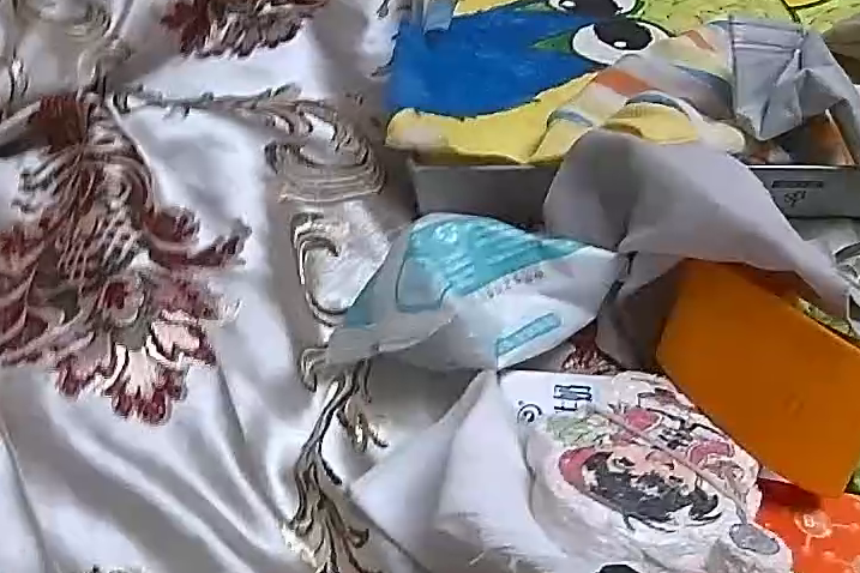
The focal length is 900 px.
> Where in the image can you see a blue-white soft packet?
(479, 288)
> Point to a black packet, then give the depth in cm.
This photo doesn't show any black packet.
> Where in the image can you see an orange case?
(780, 371)
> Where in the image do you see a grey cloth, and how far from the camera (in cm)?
(668, 215), 25cm
